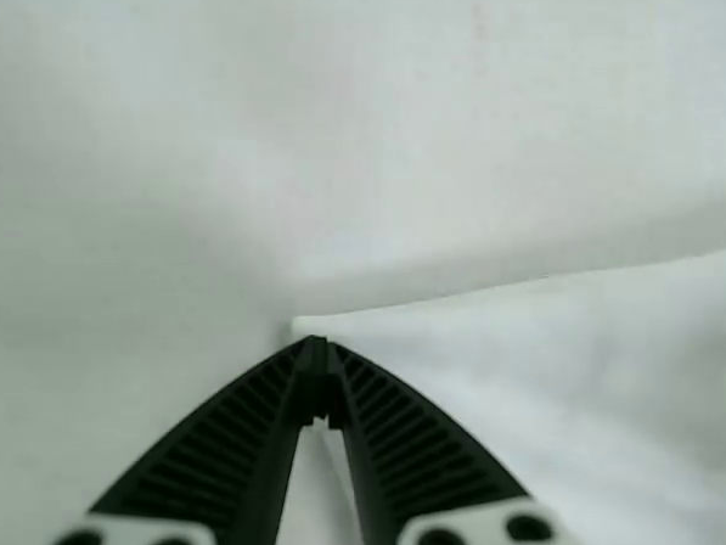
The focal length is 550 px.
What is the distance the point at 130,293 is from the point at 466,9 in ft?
0.38

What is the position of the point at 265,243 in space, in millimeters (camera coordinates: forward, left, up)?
(151, 27, 8)

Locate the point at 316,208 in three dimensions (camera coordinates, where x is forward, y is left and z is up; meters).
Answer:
(0.149, 0.013, 0.017)

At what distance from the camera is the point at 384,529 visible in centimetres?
7.9

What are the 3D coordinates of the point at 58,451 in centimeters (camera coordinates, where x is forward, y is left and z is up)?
(16.0, 8.9, -5.2)

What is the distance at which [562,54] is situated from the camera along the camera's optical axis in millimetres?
143

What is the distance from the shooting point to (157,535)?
7.3 cm

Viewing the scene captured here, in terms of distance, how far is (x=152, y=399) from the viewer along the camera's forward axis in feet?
0.52

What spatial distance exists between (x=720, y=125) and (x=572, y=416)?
0.293 feet

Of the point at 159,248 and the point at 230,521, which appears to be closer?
the point at 230,521

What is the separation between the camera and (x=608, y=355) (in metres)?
0.16

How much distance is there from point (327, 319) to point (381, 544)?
0.08m

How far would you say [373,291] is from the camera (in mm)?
155

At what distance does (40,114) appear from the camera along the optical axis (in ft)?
0.46

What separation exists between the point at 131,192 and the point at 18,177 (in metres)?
0.03

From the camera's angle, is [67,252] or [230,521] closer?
[230,521]

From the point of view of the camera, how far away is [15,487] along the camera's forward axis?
6.35 inches

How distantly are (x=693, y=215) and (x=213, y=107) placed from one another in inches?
5.26

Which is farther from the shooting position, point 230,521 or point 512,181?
point 512,181

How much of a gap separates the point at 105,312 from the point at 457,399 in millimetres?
102

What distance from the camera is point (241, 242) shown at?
150mm
